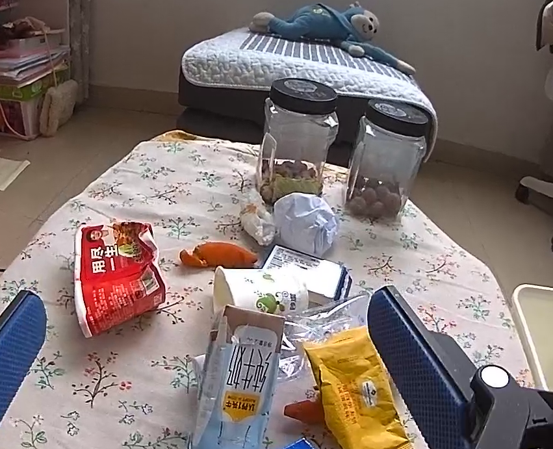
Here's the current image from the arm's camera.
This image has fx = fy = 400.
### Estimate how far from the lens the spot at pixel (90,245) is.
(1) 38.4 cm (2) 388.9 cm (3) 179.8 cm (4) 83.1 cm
(1) 38.4 cm

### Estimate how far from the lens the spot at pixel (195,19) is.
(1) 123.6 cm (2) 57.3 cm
(1) 123.6 cm

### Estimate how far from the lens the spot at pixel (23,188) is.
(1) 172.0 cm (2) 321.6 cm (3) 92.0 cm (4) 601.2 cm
(3) 92.0 cm

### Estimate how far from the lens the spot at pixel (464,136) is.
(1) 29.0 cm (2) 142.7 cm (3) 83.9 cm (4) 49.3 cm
(2) 142.7 cm

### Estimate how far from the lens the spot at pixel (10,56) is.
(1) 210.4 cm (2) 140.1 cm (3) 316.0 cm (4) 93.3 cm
(4) 93.3 cm

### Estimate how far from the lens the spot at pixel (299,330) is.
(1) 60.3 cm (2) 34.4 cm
(2) 34.4 cm

